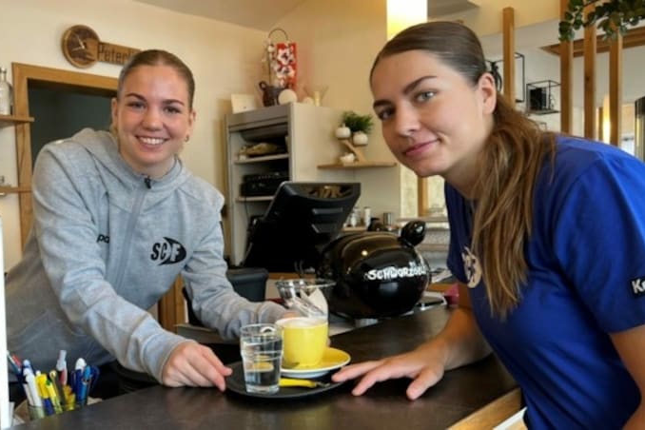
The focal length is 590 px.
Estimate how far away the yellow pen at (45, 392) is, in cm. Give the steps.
Edges: (40, 372), (48, 415)
Actual span across the line of sight ≈ 6.6 cm
Span in the image = √((48 - 40)² + (415 - 372)²) = 44 px
Distance = focal length · actual span / span in the image = 590 · 6.6 / 44 = 88.5 cm
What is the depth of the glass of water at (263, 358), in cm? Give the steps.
Edges: (260, 323), (260, 394)
Actual span across the line of sight ≈ 9.8 cm
Span in the image = 394 - 323 = 71 px
Distance = focal length · actual span / span in the image = 590 · 9.8 / 71 = 81.4 cm
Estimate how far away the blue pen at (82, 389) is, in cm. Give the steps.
Edges: (82, 377), (81, 406)
Actual span across the line of sight ≈ 4.6 cm
Span in the image = √((82 - 81)² + (406 - 377)²) = 29 px
Distance = focal length · actual span / span in the image = 590 · 4.6 / 29 = 93.6 cm
